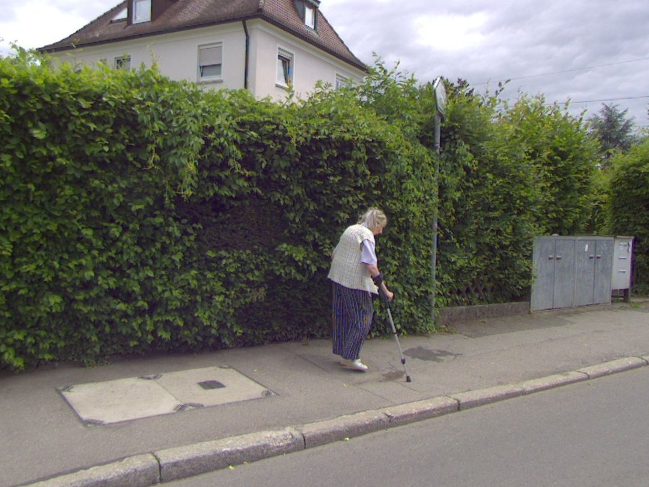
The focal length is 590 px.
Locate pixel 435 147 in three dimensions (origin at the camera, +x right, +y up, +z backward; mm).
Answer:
(1400, 1194, -7822)

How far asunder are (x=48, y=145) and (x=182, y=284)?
174cm

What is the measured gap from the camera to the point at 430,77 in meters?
6.89

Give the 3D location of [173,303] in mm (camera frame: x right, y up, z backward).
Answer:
(-1440, -552, -5521)

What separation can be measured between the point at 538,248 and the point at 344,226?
15.3 feet

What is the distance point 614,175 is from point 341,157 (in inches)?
318

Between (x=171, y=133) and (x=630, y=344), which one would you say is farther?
(x=630, y=344)

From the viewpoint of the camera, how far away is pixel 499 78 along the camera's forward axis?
872cm

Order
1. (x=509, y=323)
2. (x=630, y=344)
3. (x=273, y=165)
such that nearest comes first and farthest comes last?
(x=273, y=165), (x=630, y=344), (x=509, y=323)

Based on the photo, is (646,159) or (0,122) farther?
(646,159)

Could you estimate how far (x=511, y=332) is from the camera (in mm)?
7627

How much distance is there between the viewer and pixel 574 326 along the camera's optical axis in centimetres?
839

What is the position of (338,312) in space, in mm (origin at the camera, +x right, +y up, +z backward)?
(113, -640, -5871)

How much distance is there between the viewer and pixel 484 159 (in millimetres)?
8466

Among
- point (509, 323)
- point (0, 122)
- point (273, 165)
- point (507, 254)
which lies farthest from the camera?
point (507, 254)

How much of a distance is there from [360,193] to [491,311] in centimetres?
304

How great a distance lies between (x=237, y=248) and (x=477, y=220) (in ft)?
13.2

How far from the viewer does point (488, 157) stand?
28.1 feet

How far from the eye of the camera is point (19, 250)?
4.63 meters

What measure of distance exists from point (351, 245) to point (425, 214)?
7.04 feet

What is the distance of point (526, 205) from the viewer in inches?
360

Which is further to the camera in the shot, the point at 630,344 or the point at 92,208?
the point at 630,344

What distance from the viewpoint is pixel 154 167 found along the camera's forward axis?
17.0 feet
